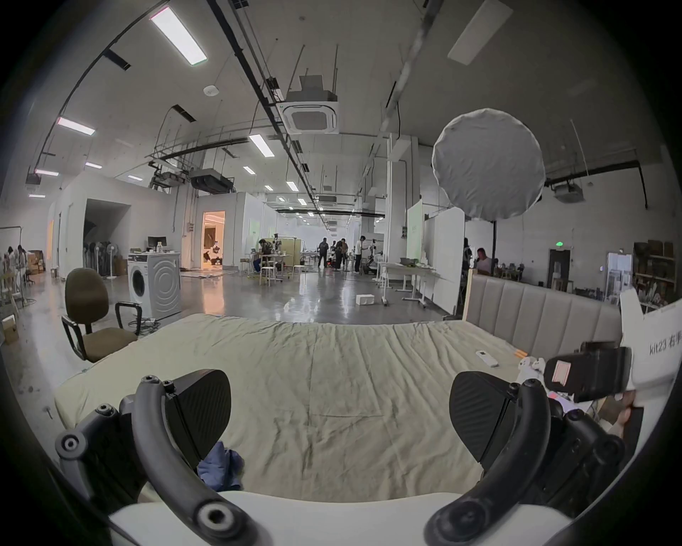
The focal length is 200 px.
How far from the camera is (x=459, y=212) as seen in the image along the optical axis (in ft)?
8.987

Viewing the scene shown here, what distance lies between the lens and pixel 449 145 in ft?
3.529

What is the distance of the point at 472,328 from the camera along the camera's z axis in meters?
1.149

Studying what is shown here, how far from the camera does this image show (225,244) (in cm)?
669.3

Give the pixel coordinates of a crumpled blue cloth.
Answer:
(221, 465)

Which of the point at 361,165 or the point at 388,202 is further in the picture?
the point at 361,165

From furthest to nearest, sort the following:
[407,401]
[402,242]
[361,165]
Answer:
[361,165] > [402,242] > [407,401]

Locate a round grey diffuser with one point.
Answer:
(486, 162)

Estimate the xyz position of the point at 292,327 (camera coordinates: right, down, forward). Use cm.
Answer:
(-28.4, 31.7, 113.7)

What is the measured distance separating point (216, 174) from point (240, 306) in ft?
17.342

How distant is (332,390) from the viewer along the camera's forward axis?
0.604 metres

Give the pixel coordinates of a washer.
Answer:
(155, 288)

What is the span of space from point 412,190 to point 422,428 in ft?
22.419

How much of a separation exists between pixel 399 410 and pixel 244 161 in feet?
29.372

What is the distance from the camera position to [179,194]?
5.661 meters

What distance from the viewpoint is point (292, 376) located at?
656mm

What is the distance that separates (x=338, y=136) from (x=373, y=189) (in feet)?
8.266

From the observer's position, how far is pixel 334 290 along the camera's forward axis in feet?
16.147

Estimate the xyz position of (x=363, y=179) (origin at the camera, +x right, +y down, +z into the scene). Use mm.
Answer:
(921, -3941, 7834)

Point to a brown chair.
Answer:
(88, 317)

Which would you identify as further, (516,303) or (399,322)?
(399,322)
